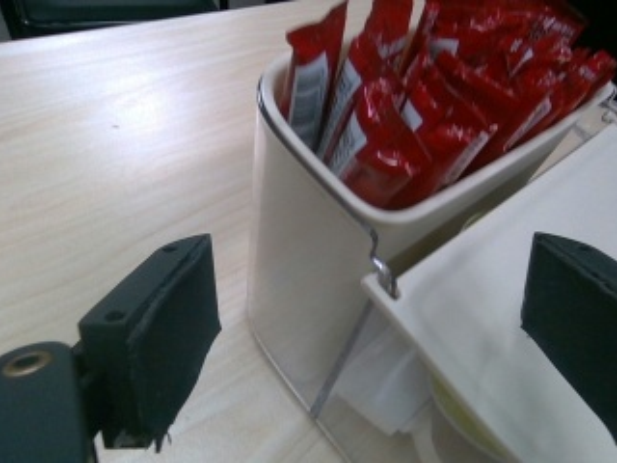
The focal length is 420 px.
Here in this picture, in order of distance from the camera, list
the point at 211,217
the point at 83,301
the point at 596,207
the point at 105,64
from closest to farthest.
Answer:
the point at 596,207, the point at 83,301, the point at 211,217, the point at 105,64

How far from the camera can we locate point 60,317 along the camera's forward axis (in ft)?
0.69

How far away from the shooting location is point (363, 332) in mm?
126

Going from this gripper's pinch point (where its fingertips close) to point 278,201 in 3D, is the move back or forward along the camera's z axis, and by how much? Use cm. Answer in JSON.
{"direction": "forward", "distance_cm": 1.9}

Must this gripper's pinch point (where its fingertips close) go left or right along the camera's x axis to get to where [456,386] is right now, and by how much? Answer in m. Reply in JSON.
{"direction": "right", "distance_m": 0.019}

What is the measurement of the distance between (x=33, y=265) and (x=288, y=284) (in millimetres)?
156

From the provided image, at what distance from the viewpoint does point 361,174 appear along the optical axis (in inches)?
4.11

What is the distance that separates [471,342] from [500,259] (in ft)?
0.10

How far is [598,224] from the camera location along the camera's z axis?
0.15 meters

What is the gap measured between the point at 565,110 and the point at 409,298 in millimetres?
104

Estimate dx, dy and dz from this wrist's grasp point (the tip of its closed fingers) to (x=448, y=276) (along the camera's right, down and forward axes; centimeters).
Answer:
(2.3, 0.5, 0.1)

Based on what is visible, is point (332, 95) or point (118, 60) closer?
point (332, 95)

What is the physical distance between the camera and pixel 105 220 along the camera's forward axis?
252 mm

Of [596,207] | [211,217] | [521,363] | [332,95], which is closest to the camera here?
[521,363]

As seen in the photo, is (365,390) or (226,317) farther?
(226,317)

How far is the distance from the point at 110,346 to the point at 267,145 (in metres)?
0.07

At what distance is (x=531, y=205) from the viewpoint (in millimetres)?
139

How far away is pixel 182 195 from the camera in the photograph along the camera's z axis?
274 mm

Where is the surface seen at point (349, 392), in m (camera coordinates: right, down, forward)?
(0.016, 0.063, 0.163)

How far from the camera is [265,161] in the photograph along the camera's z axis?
5.11 inches

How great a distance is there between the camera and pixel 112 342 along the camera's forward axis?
0.06 m

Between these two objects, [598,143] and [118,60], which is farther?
[118,60]

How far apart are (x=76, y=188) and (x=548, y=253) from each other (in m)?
0.27

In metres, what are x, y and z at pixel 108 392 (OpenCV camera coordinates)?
(-0.031, 0.025, 0.066)

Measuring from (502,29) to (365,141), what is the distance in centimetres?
9.2

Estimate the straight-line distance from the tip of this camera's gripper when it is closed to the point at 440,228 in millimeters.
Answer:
27

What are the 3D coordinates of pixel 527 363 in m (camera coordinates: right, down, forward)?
(0.057, 0.035, 0.106)
